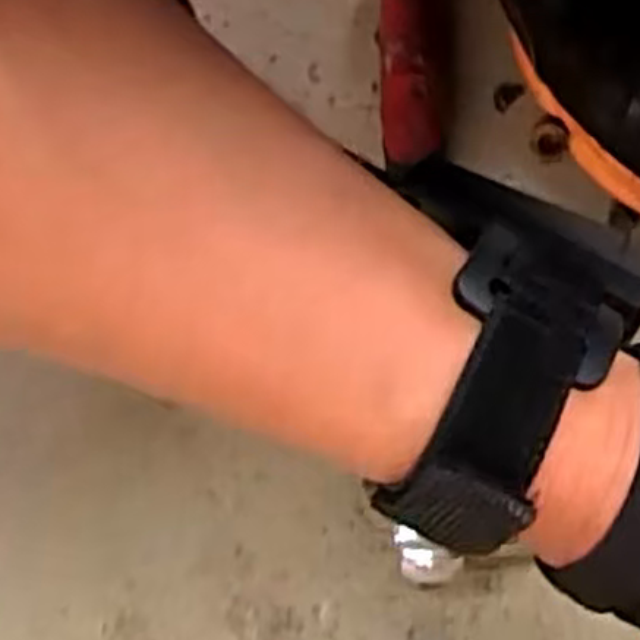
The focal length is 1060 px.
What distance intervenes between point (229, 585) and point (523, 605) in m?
0.11

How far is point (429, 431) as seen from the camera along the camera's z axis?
0.654 feet

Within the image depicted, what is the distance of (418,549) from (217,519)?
0.08 meters

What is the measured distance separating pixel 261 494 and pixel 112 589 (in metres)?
0.06

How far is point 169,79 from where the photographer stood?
0.20 metres

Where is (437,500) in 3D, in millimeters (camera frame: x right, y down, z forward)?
(22, 32, 200)

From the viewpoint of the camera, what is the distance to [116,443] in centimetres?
43.7

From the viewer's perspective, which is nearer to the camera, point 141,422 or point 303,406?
point 303,406

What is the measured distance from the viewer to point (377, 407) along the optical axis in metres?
0.20

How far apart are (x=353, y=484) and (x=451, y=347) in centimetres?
22.4

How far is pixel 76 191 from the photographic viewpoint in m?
0.19

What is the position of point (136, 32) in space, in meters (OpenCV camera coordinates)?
(-0.034, -0.054, 0.200)

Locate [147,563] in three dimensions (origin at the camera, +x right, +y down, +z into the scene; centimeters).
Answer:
(-6.0, 8.6, 42.3)

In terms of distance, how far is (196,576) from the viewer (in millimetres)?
418

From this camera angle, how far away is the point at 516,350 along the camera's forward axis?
20.1 centimetres

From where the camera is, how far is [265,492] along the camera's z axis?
0.42m

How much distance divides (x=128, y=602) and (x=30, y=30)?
27.7 cm

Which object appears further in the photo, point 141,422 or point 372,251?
point 141,422

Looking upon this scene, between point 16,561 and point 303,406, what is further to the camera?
point 16,561

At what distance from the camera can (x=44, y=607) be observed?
0.42 meters
